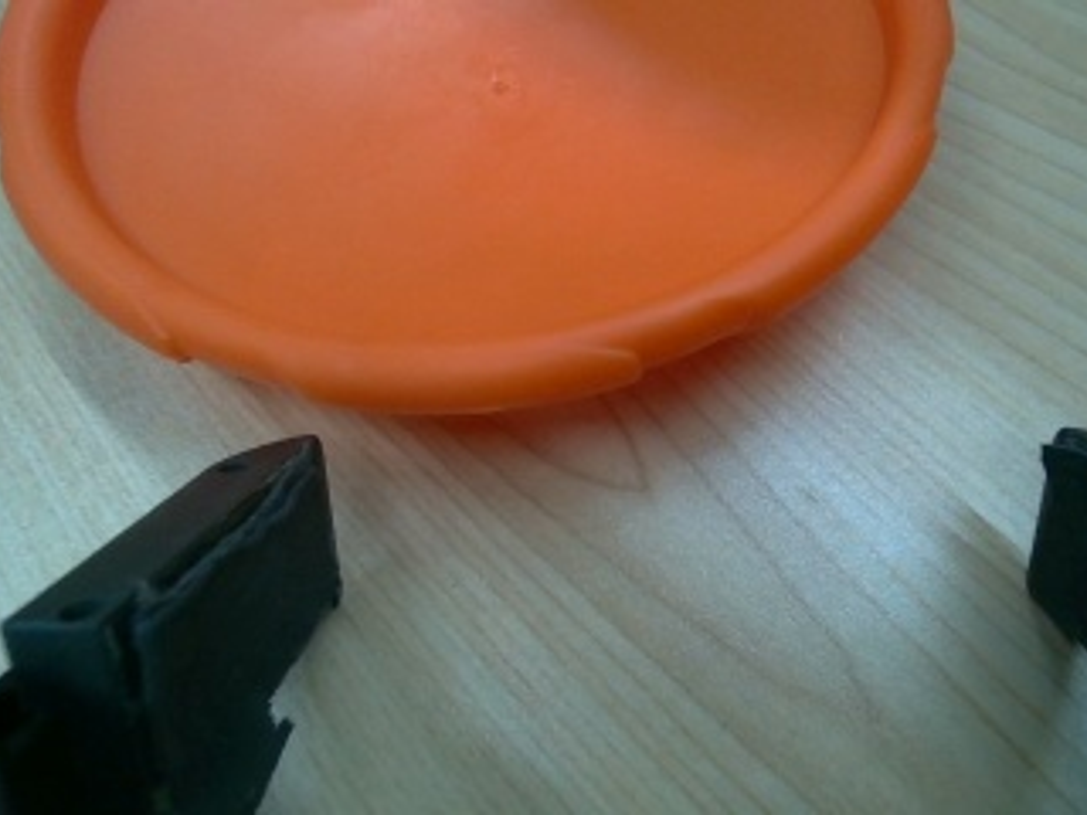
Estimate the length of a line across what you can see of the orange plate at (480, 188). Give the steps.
Physical span ≈ 11.4 cm
Opposite edges: (15, 207), (898, 207)
Span in pixels = 898 − 15 = 883 px
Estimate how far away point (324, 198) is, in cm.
10.5
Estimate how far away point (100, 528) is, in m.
0.100
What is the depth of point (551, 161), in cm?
11.7
